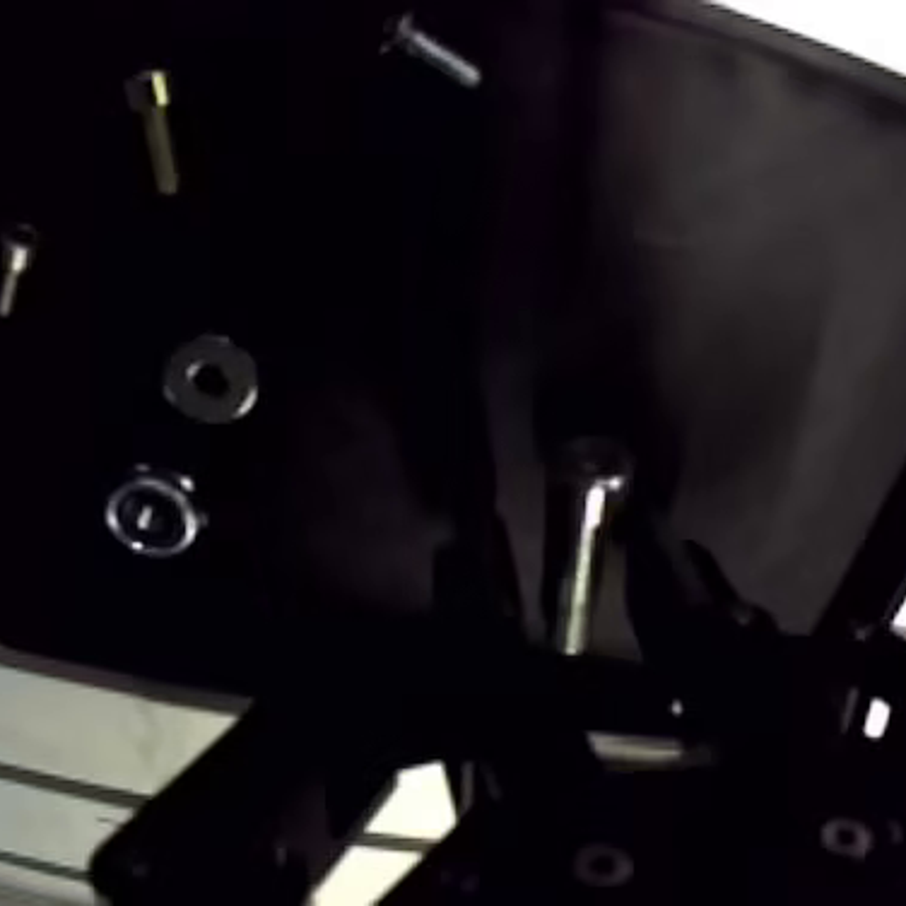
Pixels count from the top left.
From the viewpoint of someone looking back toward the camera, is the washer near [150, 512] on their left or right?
right
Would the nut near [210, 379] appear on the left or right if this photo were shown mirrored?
right
